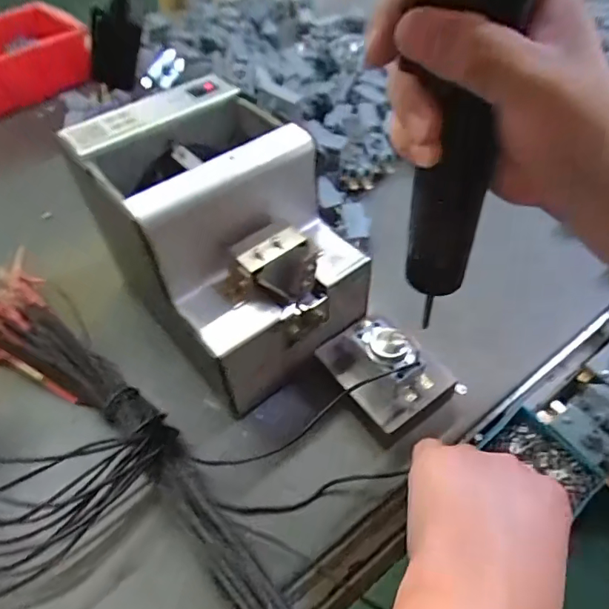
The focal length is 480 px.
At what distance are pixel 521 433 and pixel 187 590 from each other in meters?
0.241

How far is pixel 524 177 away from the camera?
0.671ft

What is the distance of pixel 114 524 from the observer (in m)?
0.295

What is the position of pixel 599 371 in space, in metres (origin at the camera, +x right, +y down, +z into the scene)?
(0.228, 0.052, 0.371)

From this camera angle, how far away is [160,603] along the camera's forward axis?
27.2cm

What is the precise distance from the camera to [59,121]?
0.559 m

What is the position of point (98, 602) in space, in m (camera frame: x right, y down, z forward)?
(-0.117, 0.169, 0.274)

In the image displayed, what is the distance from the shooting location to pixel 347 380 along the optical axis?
12.98 inches

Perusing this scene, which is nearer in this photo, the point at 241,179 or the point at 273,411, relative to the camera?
the point at 241,179

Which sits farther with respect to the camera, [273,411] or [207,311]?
[273,411]

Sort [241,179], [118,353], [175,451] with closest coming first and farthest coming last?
[241,179] → [175,451] → [118,353]

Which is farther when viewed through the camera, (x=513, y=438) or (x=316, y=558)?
(x=513, y=438)

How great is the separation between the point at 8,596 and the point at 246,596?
0.462ft

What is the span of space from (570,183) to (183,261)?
20.9 centimetres

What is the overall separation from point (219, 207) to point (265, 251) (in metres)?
0.038

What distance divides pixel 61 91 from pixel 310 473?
54.5 cm

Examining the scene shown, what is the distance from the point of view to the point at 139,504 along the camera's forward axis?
296 millimetres

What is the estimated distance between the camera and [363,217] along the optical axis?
0.436 m

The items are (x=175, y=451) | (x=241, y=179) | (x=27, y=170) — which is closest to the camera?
(x=241, y=179)

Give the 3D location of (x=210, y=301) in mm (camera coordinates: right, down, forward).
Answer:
(-60, -2, 307)

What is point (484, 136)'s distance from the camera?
19.6 cm

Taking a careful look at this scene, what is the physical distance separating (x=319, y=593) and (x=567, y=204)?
10.30 inches

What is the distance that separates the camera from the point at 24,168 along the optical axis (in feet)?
1.807
